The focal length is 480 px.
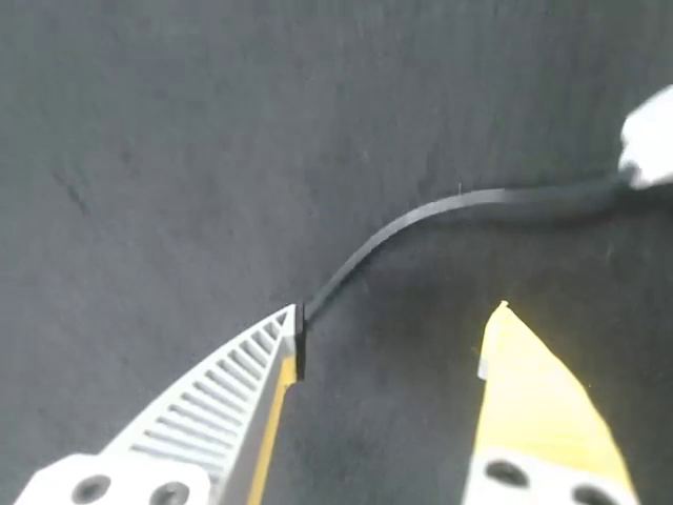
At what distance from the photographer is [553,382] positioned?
0.095 metres

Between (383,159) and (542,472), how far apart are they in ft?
0.306

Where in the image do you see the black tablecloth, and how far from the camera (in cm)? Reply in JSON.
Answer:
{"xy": [159, 126], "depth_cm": 14.5}

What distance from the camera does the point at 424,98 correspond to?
0.139 meters

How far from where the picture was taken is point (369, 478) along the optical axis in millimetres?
151

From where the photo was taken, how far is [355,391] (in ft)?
0.489

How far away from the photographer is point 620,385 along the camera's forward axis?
143 mm

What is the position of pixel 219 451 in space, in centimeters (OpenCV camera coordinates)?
(-1.8, 3.4, 8.1)

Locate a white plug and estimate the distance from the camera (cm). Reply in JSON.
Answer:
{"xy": [651, 147], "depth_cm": 12.5}

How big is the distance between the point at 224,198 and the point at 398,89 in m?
0.061

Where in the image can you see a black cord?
(421, 216)

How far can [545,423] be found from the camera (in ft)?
0.281

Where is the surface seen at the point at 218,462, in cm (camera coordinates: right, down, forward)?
(-1.7, 3.5, 7.9)

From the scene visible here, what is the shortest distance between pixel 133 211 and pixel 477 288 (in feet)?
0.355

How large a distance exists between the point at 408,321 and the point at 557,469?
0.247 ft

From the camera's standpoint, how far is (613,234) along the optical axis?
0.139 meters

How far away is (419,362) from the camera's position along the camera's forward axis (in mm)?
147
